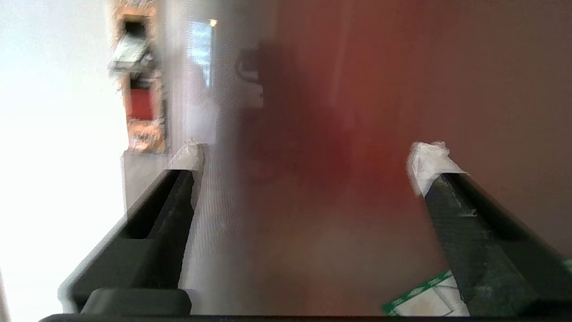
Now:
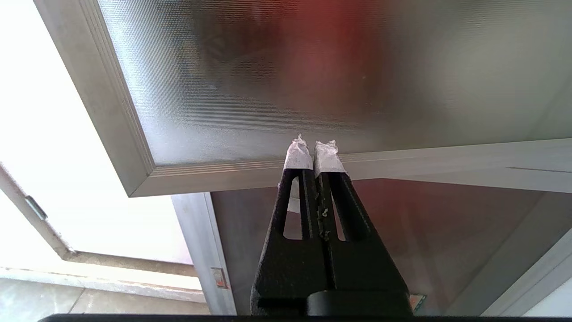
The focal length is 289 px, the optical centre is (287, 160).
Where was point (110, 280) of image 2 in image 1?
out of view
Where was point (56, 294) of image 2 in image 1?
out of view
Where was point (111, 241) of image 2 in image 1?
out of view
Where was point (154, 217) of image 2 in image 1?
out of view
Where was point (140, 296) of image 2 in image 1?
out of view
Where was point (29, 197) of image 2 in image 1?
out of view
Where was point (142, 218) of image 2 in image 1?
out of view
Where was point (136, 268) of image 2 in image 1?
out of view
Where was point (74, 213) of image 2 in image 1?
out of view
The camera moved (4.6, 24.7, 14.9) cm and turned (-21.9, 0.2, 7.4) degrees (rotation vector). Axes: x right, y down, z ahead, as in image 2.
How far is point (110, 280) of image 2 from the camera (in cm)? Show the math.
In image 1: out of view, so can't triangulate
Estimated depth ≈ 108.2 cm
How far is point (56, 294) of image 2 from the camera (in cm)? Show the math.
In image 1: out of view, so can't triangulate
Estimated depth ≈ 111.0 cm
